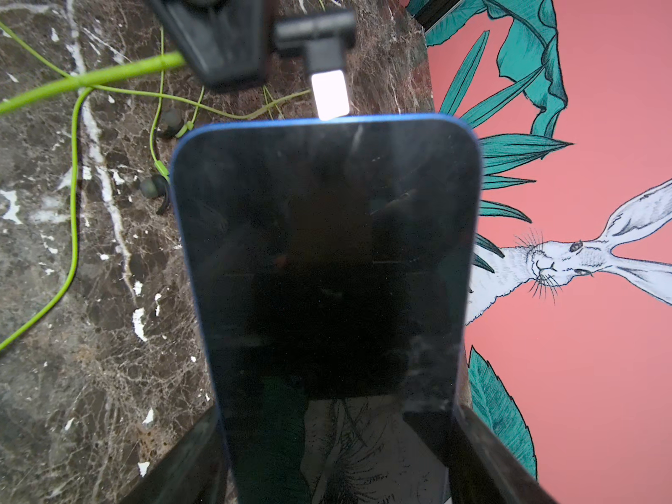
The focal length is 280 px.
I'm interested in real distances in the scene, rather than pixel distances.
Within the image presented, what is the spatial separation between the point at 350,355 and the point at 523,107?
566mm

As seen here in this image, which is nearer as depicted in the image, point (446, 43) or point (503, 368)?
point (503, 368)

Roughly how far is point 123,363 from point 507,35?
0.69 meters

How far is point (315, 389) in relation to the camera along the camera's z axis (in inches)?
3.16

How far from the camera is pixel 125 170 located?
0.20 meters

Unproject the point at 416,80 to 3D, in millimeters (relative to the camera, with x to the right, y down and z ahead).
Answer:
(149, -297, 534)

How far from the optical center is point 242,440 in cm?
8.3

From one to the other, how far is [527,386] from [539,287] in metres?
0.14

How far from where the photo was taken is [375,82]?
44.2cm

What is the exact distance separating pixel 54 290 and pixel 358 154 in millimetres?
207

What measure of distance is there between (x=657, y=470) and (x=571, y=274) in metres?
0.23

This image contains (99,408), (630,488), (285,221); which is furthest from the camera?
(630,488)

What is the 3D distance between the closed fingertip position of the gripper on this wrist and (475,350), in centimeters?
48.5

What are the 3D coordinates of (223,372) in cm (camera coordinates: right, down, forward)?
(-3.2, 3.2, 7.9)

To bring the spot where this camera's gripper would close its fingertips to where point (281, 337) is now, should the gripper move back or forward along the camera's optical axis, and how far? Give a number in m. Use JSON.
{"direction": "back", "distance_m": 0.018}

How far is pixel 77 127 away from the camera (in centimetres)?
19.1

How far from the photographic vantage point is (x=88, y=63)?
7.98 inches

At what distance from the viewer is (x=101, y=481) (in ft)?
0.54

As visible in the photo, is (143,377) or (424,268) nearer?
(424,268)

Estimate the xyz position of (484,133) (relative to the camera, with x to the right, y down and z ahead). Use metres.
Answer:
(0.272, -0.201, 0.524)

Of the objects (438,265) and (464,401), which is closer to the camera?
(438,265)

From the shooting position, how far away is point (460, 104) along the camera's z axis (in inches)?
22.16

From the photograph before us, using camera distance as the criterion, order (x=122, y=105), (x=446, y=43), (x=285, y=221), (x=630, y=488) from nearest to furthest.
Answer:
(x=285, y=221)
(x=122, y=105)
(x=630, y=488)
(x=446, y=43)

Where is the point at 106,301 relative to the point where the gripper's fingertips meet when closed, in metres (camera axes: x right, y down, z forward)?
(-0.150, -0.022, 0.089)

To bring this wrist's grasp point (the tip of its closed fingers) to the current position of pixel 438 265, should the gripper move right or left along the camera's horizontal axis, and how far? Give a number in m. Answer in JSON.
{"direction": "right", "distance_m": 0.026}

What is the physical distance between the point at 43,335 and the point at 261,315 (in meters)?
0.18

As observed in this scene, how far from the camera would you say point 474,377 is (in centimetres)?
49.3
